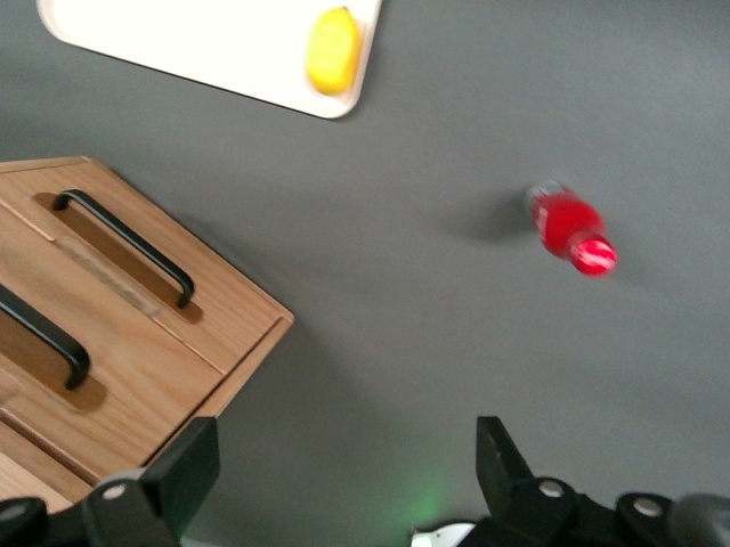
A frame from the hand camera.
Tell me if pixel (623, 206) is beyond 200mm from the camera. Yes
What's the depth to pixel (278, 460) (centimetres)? Approximately 70.1cm.
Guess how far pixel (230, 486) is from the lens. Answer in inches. It's 29.3in away.
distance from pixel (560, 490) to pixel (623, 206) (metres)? Straight line: 0.462m.
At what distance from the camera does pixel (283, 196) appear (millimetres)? Its depth is about 540mm.
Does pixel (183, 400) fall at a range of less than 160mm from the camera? No
